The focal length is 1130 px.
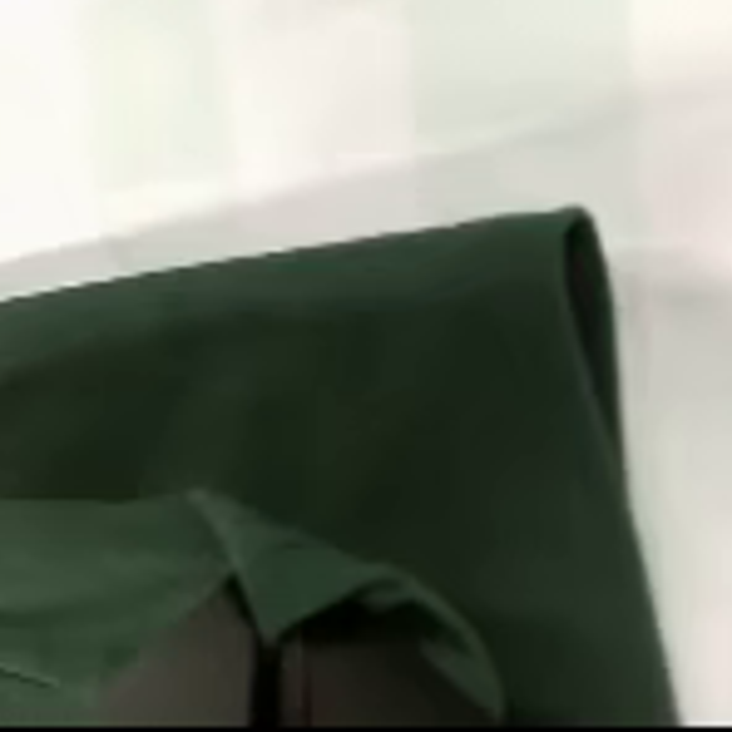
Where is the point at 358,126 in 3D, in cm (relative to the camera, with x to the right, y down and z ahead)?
(-0.2, -4.6, 21.6)

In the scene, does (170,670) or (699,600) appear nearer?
(170,670)

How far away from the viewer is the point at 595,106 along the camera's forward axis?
0.636 ft

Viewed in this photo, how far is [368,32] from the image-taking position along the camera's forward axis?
0.694ft

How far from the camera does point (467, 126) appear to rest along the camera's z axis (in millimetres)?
205

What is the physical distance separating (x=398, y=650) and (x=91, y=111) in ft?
0.497

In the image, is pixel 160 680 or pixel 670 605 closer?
pixel 160 680

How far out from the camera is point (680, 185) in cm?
18.9

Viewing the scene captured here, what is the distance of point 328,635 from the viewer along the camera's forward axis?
15.8 centimetres

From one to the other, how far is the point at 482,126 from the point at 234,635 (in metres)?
0.100

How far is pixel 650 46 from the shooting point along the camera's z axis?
0.188 metres

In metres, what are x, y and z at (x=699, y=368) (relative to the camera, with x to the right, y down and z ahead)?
(0.055, 0.000, 0.192)

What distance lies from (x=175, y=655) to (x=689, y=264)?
10.4cm

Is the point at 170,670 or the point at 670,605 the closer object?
the point at 170,670

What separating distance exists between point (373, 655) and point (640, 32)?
10.8cm

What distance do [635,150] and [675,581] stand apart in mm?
74

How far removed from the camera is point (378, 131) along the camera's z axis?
0.214 meters

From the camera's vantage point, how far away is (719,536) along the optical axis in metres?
0.196

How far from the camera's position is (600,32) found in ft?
0.627

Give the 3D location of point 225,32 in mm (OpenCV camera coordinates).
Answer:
(-29, -68, 228)
